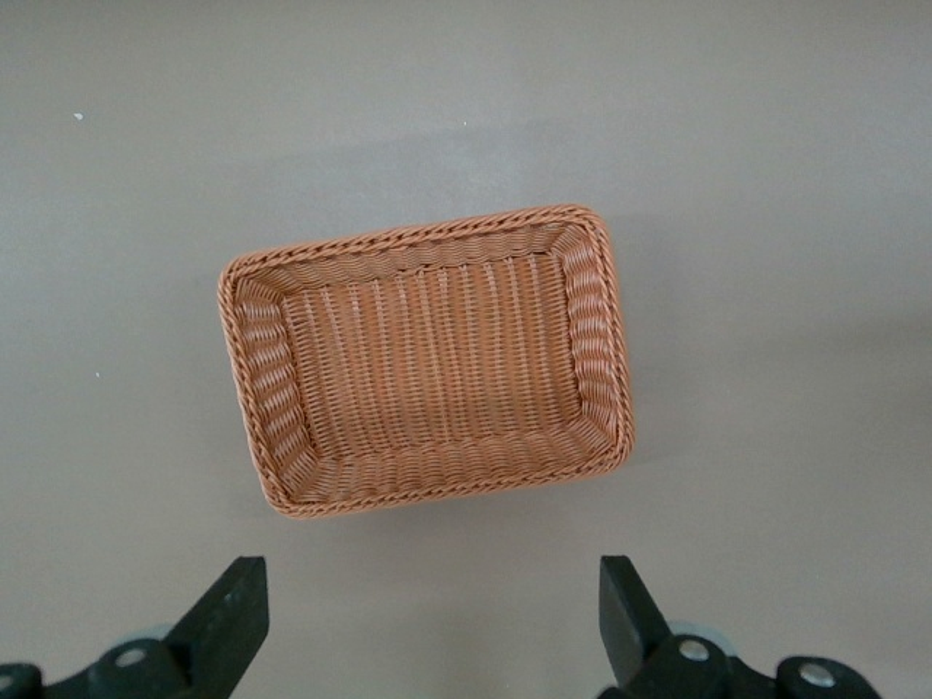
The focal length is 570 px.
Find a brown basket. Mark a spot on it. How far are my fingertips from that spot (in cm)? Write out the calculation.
Where the fingertips would meet: at (435, 569), depth: about 16.4 cm
Brown basket: at (439, 360), depth: about 54.9 cm
Forward = object depth - fingertip depth = 54.9 - 16.4 = 38.5 cm
Right of the fingertips: about -2.0 cm
Down from the fingertips: about -5.8 cm
Total distance = sqrt(forward^2 + right^2 + down^2) = sqrt(38.5^2 + (-2.0)^2 + (-5.8)^2) = 39.0 cm
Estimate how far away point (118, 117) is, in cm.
51.9
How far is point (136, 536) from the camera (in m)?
0.57
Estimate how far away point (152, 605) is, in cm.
58.3
